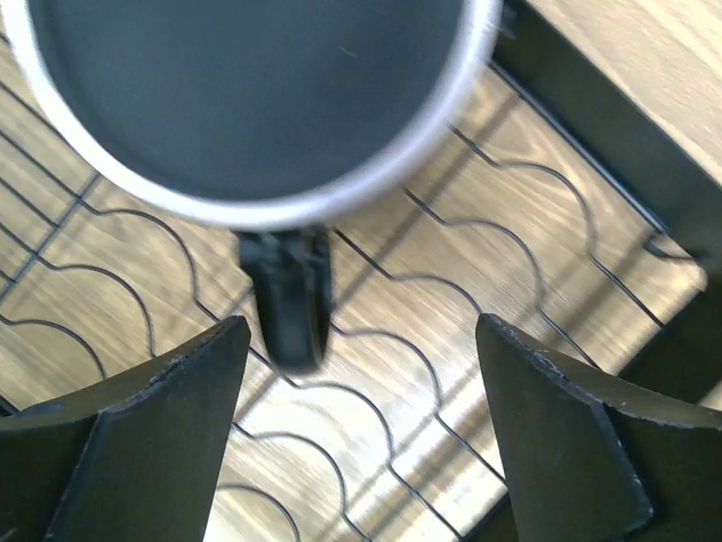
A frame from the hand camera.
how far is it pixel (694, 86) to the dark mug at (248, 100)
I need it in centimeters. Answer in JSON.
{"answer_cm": 23.4}
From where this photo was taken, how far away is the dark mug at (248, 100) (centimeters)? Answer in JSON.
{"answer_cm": 9.4}
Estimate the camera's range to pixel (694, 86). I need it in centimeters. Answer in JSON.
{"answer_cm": 21.9}
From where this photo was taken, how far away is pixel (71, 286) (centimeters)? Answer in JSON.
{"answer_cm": 22.5}
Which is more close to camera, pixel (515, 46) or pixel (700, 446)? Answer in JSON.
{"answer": "pixel (700, 446)"}
